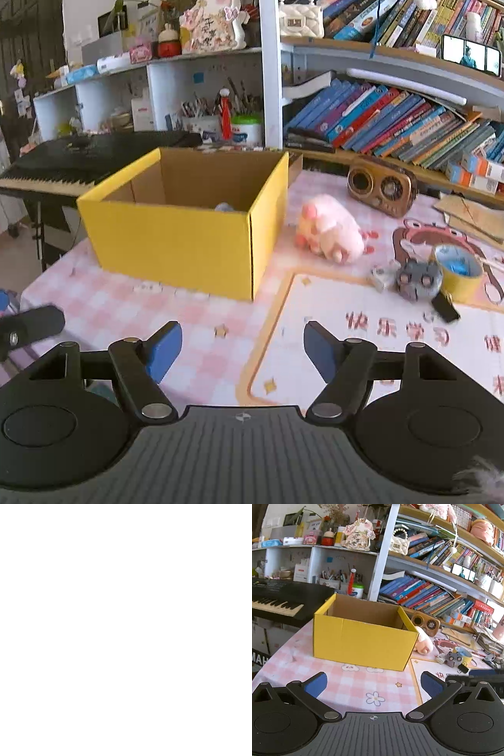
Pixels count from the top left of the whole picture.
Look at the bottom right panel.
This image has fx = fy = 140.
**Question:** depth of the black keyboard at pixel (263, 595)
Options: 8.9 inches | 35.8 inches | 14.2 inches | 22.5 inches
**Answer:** 22.5 inches

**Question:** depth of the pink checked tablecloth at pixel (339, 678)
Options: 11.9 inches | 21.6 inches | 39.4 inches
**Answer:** 11.9 inches

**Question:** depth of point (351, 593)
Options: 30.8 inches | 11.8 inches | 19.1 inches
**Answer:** 30.8 inches

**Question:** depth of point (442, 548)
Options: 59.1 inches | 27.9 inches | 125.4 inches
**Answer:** 27.9 inches

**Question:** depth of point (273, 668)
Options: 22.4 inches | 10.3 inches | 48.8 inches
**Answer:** 10.3 inches

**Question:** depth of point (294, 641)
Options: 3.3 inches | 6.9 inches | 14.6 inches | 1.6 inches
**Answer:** 14.6 inches

